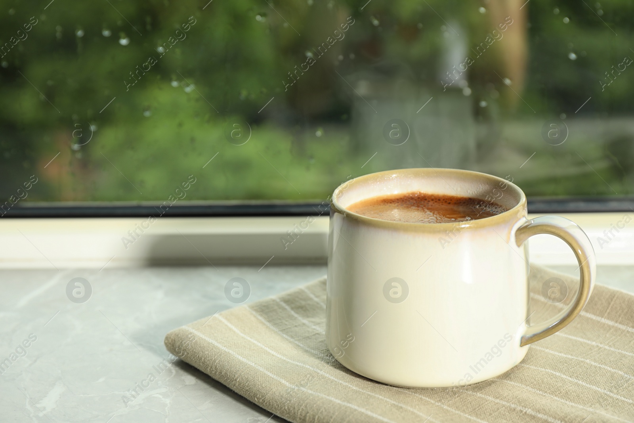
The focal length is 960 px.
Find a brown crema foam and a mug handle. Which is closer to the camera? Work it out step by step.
Brown crema foam: pixel (426, 208), depth: about 46.7 cm
Mug handle: pixel (584, 265), depth: about 41.5 cm
Comparison: 41.5 < 46.7
Answer: mug handle
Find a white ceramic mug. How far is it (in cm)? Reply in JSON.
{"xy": [438, 282], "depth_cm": 40.6}
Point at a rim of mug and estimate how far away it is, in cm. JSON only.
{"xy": [429, 226], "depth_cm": 40.0}
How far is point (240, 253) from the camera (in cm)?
61.6
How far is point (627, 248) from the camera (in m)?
0.595
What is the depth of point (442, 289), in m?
0.407
